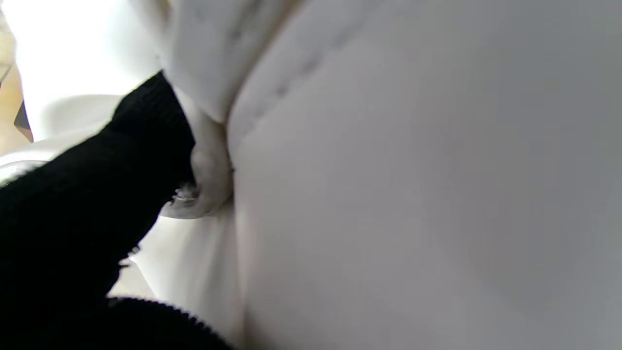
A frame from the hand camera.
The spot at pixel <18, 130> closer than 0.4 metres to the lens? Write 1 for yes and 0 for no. 0
